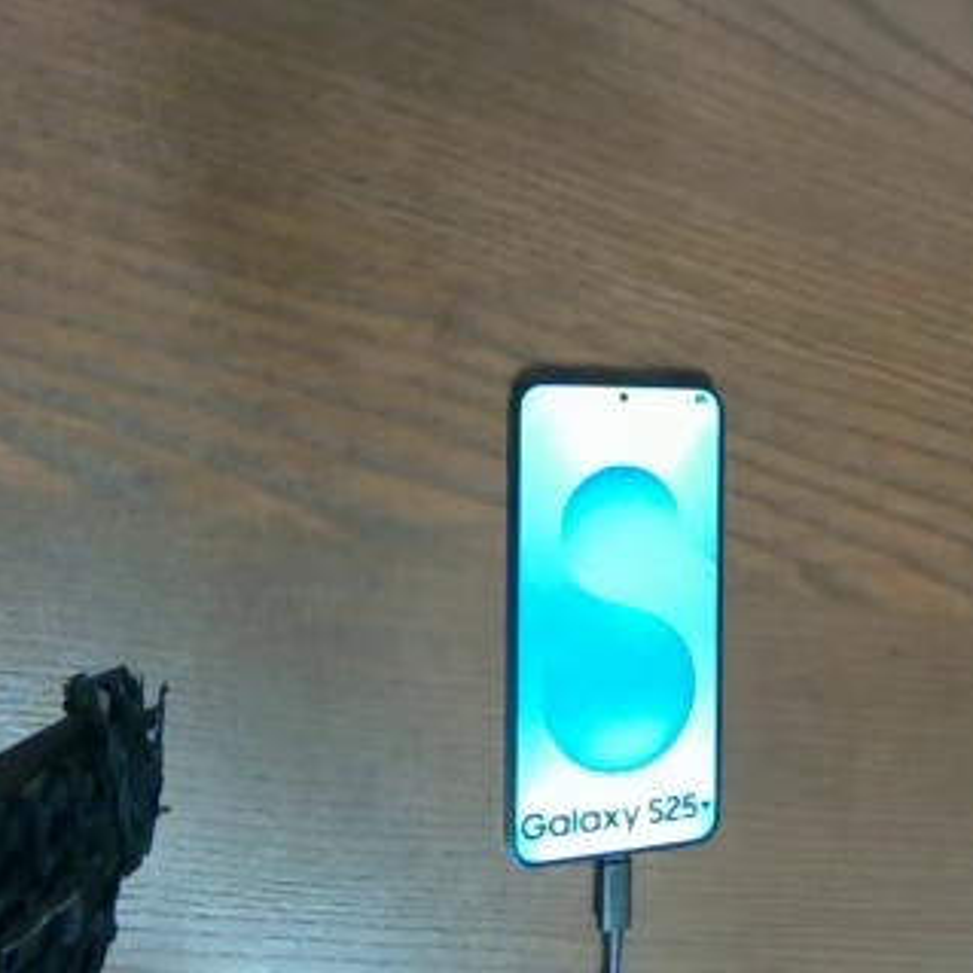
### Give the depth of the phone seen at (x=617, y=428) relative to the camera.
It's about 13.1 in away.

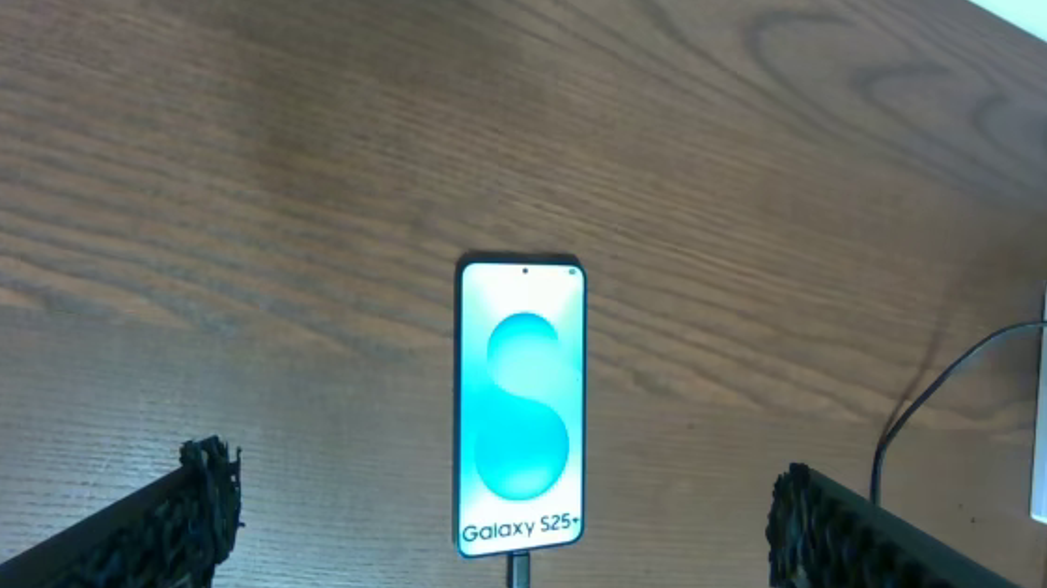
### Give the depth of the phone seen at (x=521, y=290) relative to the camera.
It's about 13.1 in away.

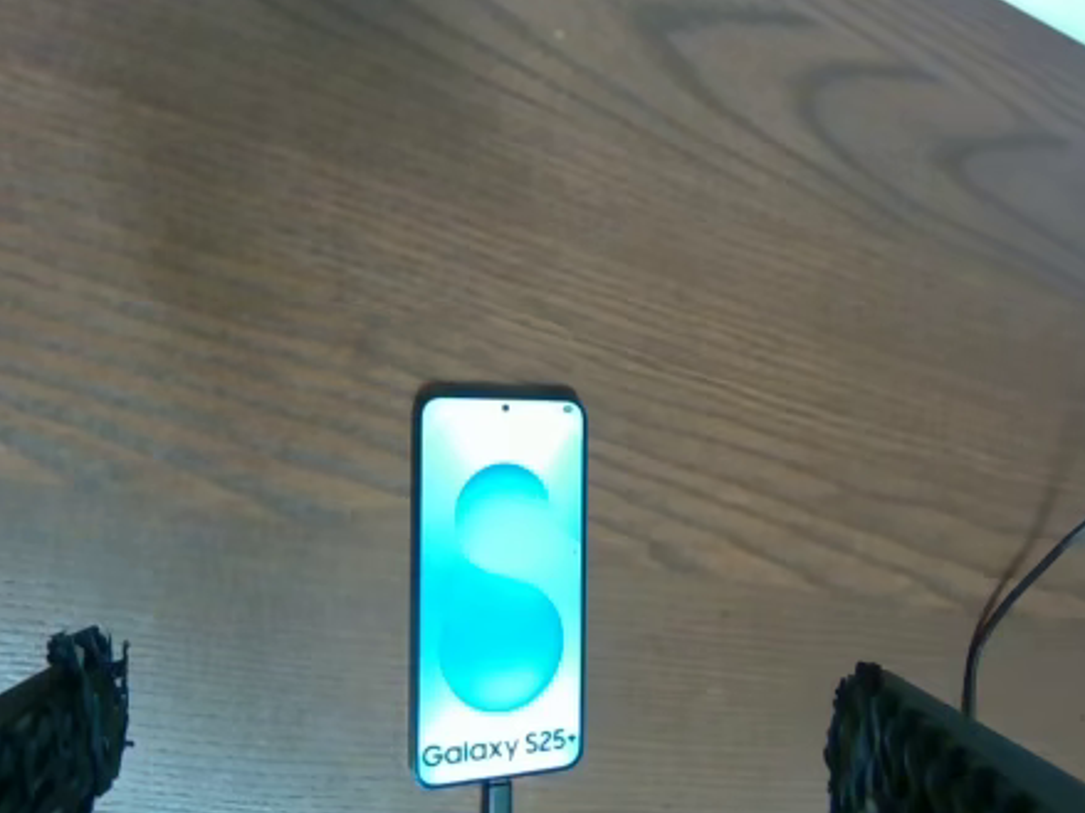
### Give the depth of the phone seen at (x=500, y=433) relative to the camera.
It's about 13.1 in away.

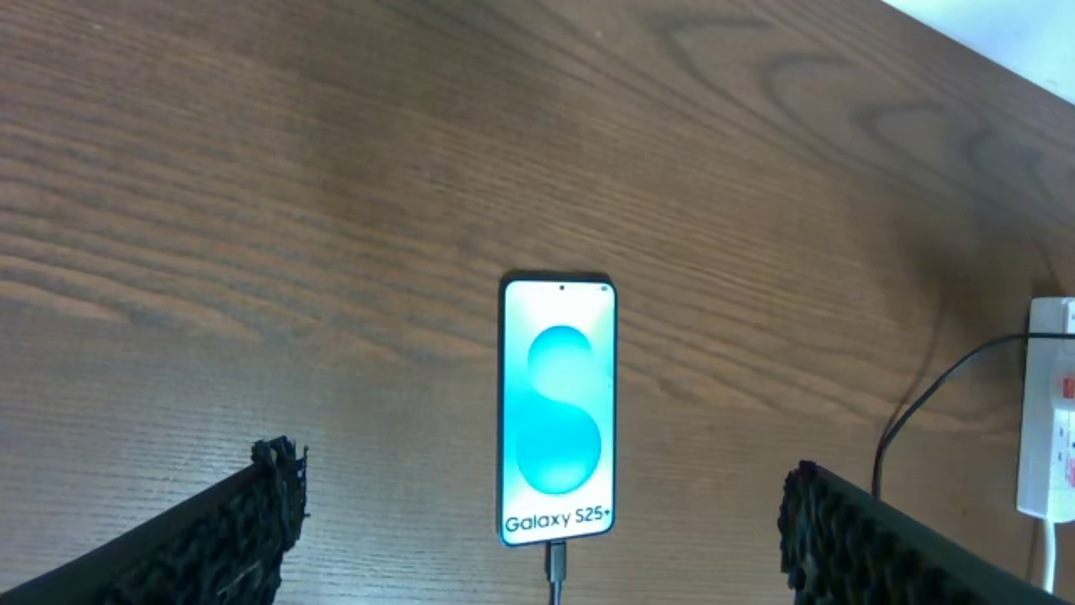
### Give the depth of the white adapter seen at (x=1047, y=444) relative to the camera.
It's about 19.5 in away.

